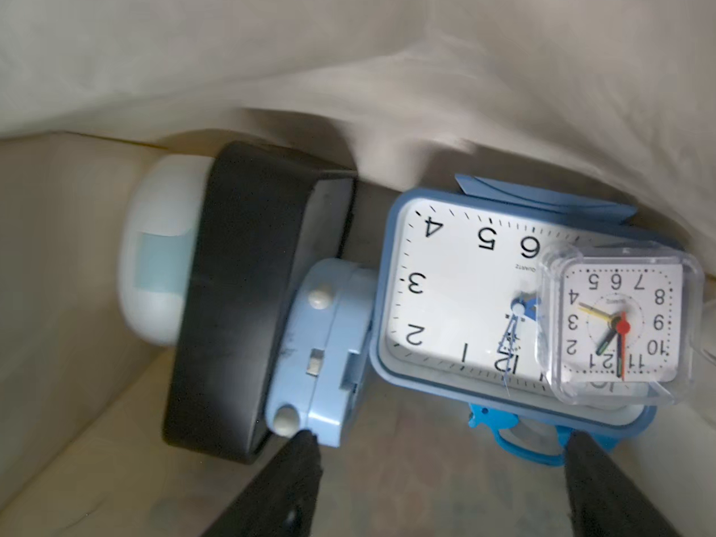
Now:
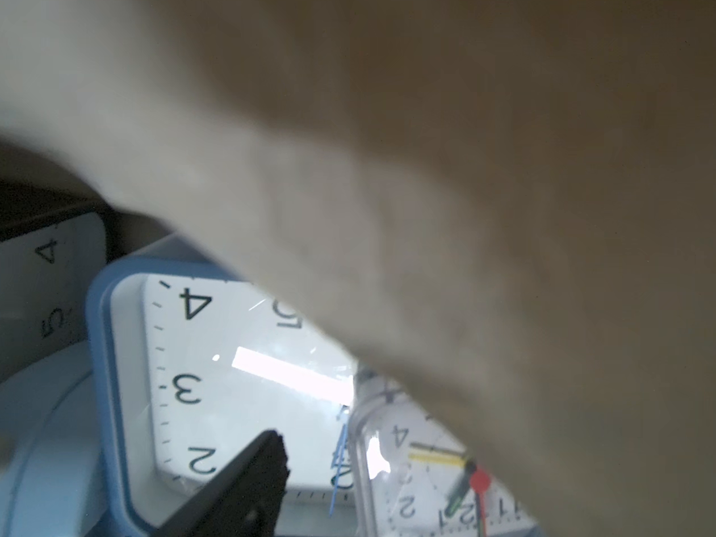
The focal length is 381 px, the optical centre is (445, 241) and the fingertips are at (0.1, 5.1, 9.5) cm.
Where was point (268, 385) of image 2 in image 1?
[464, 286]
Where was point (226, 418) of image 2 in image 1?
[436, 306]
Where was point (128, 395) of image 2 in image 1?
[389, 277]
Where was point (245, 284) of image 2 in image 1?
[472, 213]
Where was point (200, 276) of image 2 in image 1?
[452, 203]
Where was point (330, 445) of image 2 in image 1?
[498, 336]
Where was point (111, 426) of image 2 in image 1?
[381, 292]
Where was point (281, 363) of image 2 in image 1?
[474, 272]
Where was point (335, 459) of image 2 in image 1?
[500, 347]
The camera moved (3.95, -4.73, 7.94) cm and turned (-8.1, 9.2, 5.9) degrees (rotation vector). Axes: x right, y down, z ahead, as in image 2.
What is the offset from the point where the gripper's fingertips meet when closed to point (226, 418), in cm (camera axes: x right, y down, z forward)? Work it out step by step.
Match in image 1: (436, 306)
Lens distortion: small
Without the rotation = (436, 306) rotated by (8.1, -9.2, -5.9) degrees = (379, 256)
Parallax in y = 256 − 418 = -162 px
Pixels from centre = 256 − 241 = 15 px
Depth = (focal length × move down − pixels from centre × move ahead) / parallax = (381 × (-4.73) − 15 × 7.94) / (-162) = (-1802.13 − 119.1) / (-162) = -1921.23 / (-162) = 11.9 cm
Right of the camera ≈ -6.8 cm
Down from the camera ≈ 5.2 cm
Offset = (right, down, depth) − fingertips = (-6.8, 5.2, 11.9) − (0.1, 5.1, 9.5) = (-6.9, 0.1, 2.4) cm
Is that point where the fingertips would close? no
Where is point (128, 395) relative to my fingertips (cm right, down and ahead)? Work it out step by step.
Match in image 1: (389, 277)
Lens distortion: small
Without the rotation = (389, 277) rotated by (8.1, -9.2, -5.9) degrees = (326, 232)
Parallax in x = 326 − 128 = 198 px
Pixels from centre = 326 − 445 = -119 px
Depth = (focal length × move right − pixels from centre × move ahead) / parallax = (381 × 3.95 − (-119) × 7.94) / 198 = (1504.95 − (-944.86)) / 198 = 2449.81 / 198 = 12.4 cm
Right of the camera ≈ -10.3 cm
Down from the camera ≈ 4.7 cm
Offset = (right, down, depth) − fingertips = (-10.3, 4.7, 12.4) − (0.1, 5.1, 9.5) = (-10.4, -0.4, 2.9) cm
Is that point where the fingertips would close? no
